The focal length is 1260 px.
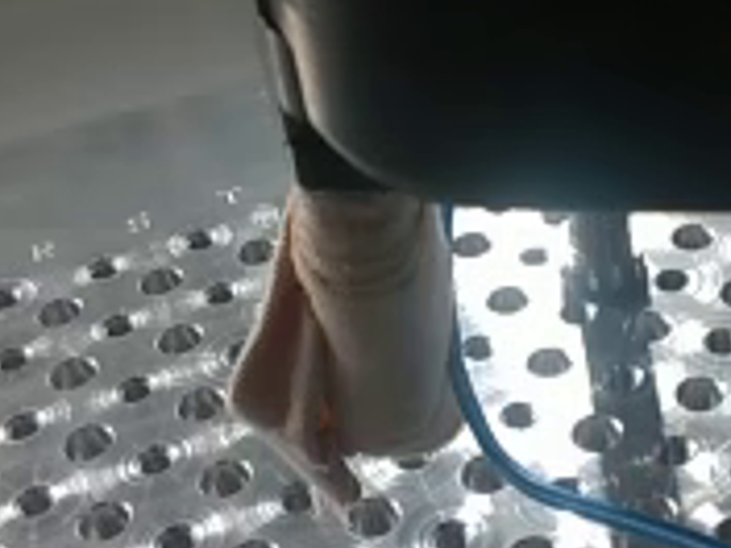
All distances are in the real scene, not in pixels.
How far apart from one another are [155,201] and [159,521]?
3.73 inches

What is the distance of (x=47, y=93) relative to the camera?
1.81m

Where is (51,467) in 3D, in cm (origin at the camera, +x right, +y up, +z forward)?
(-5.3, -3.4, 22.7)

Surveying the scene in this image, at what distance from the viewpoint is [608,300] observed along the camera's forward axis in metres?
0.23

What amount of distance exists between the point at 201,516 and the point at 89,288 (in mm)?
72

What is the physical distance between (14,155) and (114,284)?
63 mm

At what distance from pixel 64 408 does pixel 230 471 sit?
3.8cm

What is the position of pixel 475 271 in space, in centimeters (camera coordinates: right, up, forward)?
(2.2, 0.0, 24.9)

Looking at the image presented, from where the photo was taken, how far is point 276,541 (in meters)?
0.20

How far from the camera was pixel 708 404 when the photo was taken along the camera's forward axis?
210mm

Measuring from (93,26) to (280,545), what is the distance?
1.83m

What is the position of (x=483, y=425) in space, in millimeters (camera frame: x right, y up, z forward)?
(20, -26, 212)

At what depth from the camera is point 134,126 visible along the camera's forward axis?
0.31m

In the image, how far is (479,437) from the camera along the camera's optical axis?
20.6 cm

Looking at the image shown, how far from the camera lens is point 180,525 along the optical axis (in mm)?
211

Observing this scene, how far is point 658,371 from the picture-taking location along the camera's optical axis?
0.716 ft

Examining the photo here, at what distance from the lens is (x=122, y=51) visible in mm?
1871

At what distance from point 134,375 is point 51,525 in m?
0.04
